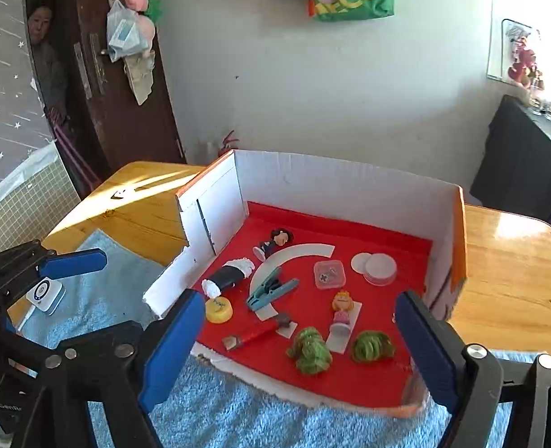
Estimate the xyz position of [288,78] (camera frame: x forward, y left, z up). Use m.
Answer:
(1.201, -0.054, 0.699)

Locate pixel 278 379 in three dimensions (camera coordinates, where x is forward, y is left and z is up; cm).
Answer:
(22.2, 0.0, -14.0)

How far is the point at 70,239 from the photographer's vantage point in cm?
44.1

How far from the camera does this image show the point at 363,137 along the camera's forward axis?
1248 millimetres

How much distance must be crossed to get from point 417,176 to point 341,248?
130 millimetres

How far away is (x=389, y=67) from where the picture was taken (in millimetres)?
976

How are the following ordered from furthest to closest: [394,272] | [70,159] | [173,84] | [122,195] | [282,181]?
[173,84] > [70,159] > [122,195] > [282,181] > [394,272]

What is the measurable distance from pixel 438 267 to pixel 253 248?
0.705ft

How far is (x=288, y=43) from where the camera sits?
108.0cm

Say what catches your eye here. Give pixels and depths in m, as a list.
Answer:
- dark wooden door (121, 67): 0.944 m

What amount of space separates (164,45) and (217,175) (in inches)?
58.81

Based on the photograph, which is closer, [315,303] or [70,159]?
[315,303]

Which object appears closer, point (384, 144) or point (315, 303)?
point (315, 303)

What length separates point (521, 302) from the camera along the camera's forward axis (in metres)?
0.23

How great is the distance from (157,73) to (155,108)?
218 mm

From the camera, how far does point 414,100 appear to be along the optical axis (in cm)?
102.2

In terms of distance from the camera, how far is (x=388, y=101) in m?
1.08

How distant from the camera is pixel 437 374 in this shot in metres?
0.07
